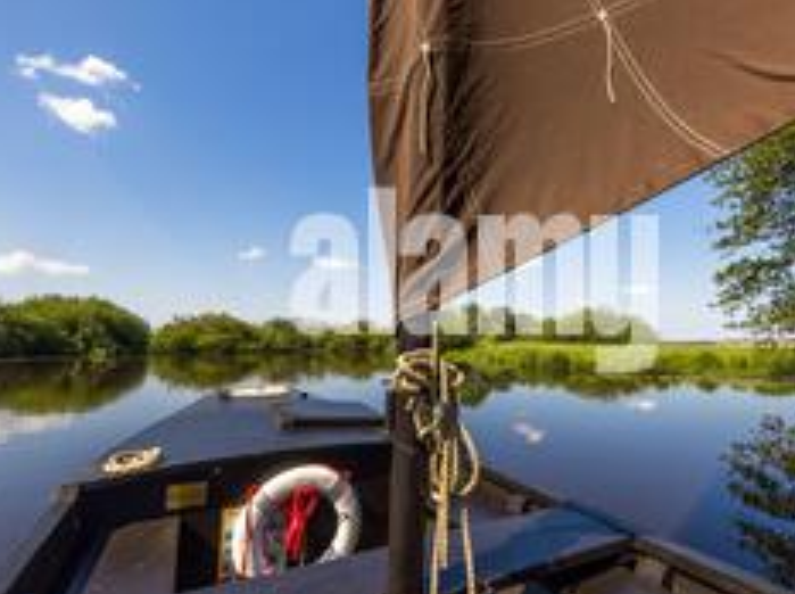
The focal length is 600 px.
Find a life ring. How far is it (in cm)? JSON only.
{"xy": [291, 520], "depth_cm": 276.9}
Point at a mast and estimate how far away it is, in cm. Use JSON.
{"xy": [404, 588], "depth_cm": 151.2}
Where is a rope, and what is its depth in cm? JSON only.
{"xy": [445, 486], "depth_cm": 143.0}
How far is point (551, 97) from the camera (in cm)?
159.7
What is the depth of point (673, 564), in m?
2.00
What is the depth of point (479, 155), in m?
1.55
